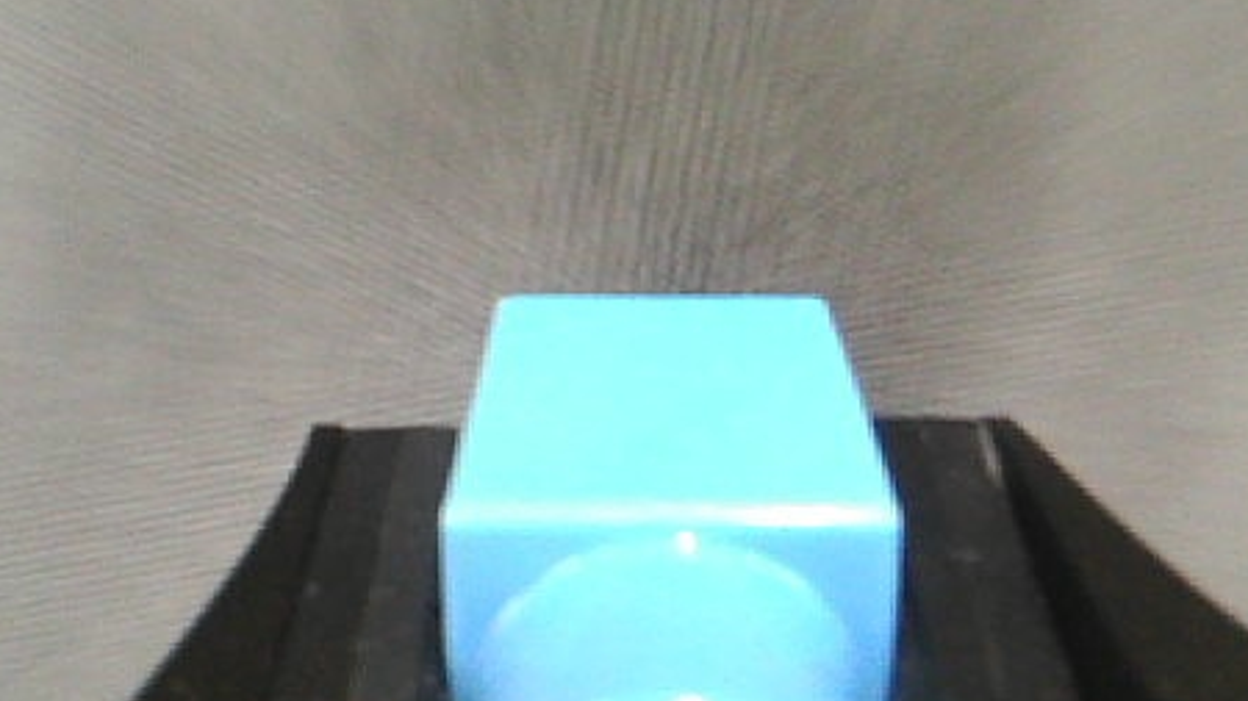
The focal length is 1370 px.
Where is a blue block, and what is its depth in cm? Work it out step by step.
Pixel: (672, 525)
Edges: (445, 580), (897, 580)
Apparent span = 897 - 445 = 452 px
Real span ≈ 2.8 cm
Distance = focal length × real span / apparent span = 1370 × 2.8 / 452 = 8.5 cm
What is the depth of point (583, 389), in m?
0.098
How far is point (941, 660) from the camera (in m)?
0.083
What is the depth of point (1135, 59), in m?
0.194
